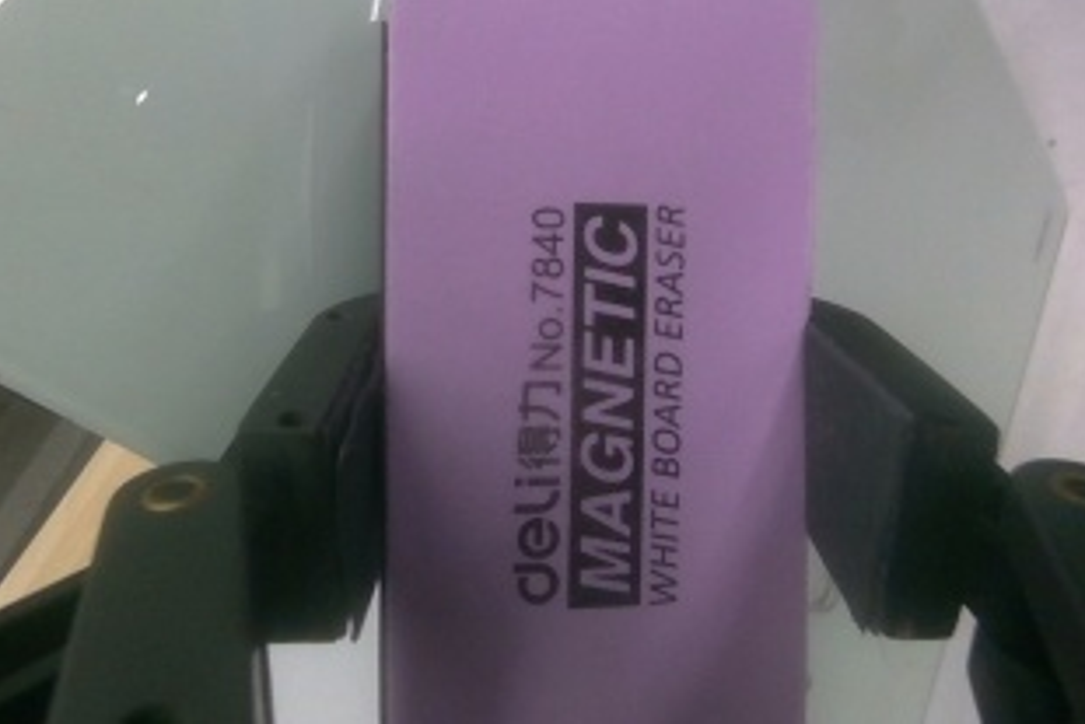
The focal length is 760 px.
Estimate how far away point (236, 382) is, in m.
0.091
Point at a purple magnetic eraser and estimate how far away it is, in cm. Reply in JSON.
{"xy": [600, 50], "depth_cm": 8.1}
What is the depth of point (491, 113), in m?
0.080
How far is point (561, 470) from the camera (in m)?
0.081
